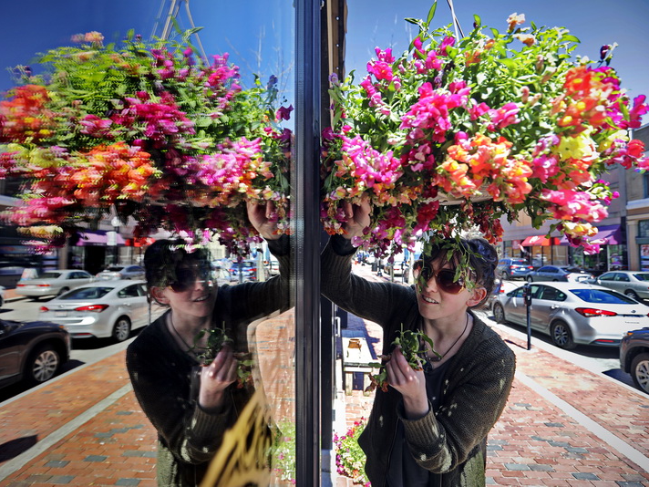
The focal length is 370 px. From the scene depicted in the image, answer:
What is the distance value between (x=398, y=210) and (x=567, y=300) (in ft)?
22.5

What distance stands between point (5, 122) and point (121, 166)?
14cm

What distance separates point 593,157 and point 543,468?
13.4 feet

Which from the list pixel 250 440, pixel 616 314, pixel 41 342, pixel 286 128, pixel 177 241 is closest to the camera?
pixel 41 342

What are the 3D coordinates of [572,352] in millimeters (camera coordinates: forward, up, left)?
(7212, -2091, -4754)

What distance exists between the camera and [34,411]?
1.13 feet

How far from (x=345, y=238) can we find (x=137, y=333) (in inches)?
62.3

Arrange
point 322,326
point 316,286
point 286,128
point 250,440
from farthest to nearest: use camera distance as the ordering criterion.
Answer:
point 322,326 → point 316,286 → point 286,128 → point 250,440

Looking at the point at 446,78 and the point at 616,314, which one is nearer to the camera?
the point at 446,78

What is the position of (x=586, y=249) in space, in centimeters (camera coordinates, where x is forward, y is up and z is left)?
(160, -3, -111)

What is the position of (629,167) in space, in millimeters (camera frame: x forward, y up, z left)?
(1426, 287, -1148)

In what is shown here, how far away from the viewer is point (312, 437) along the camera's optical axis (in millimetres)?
1814

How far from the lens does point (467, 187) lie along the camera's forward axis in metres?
1.31

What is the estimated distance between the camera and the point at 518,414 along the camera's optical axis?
17.3 feet

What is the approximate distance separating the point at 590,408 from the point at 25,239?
6934mm

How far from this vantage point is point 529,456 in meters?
4.29

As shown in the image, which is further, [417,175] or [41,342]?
[417,175]

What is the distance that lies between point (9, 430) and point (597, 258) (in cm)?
1152

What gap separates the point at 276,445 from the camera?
131cm

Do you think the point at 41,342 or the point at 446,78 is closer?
the point at 41,342

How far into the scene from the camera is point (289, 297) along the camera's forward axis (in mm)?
1526

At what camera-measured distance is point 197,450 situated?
0.69 m

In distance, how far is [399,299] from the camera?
7.28 ft
